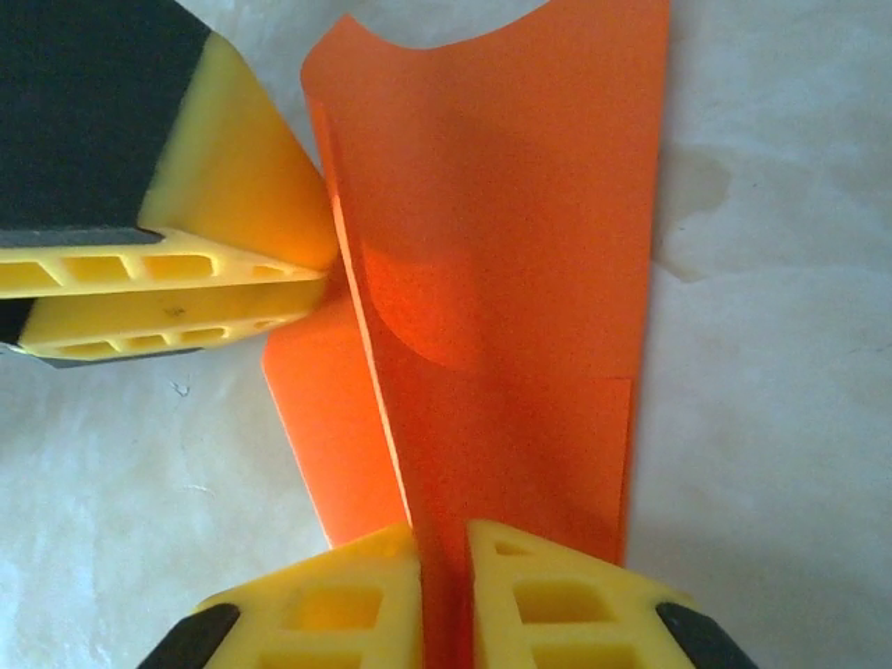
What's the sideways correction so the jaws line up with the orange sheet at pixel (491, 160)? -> right 1.0 cm
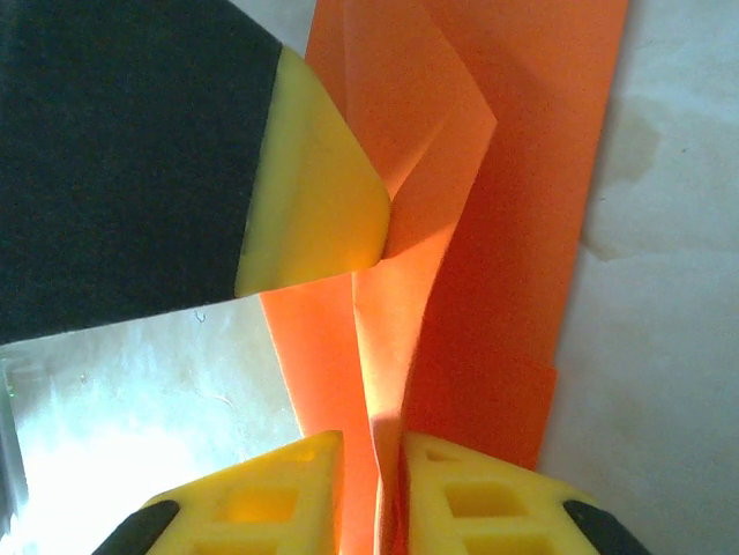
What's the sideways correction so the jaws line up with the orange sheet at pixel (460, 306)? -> right 1.9 cm
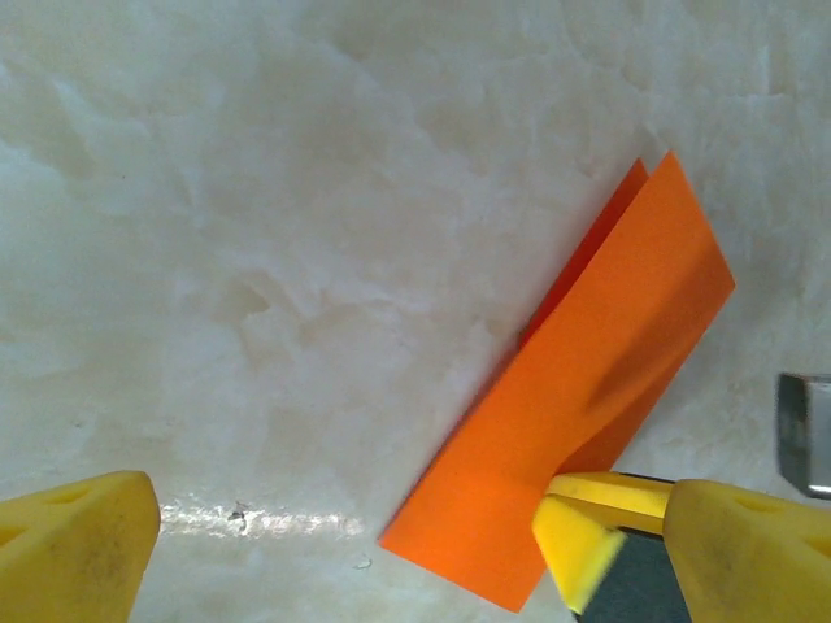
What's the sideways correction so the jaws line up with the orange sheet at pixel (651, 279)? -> right 11.4 cm
